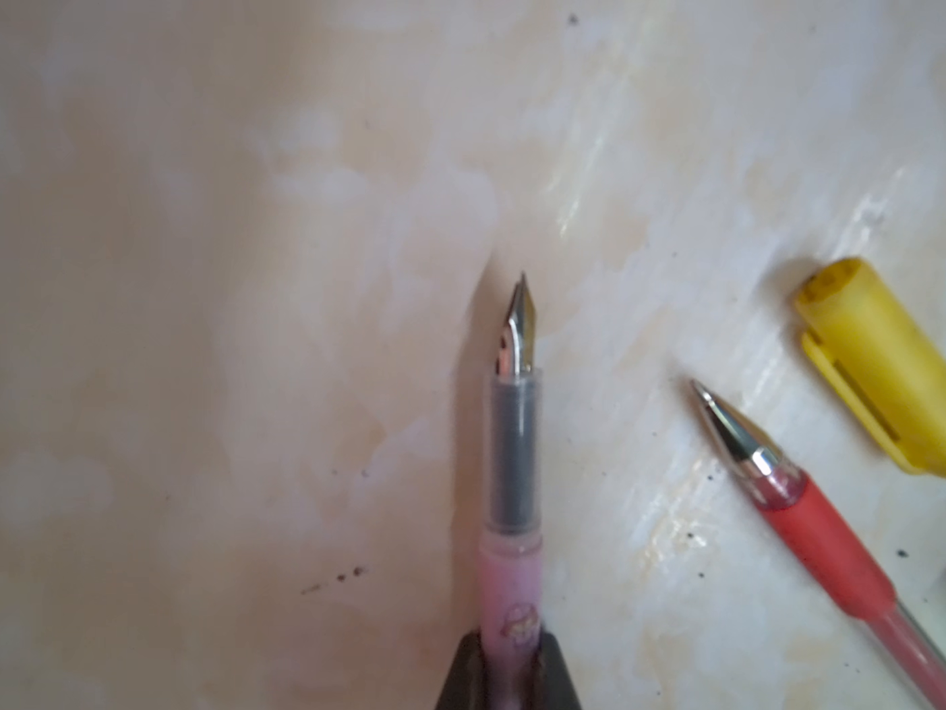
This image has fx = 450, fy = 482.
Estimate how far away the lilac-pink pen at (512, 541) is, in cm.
8.0
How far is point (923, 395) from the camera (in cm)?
7.2
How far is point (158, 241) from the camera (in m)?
0.076
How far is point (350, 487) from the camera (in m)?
0.087
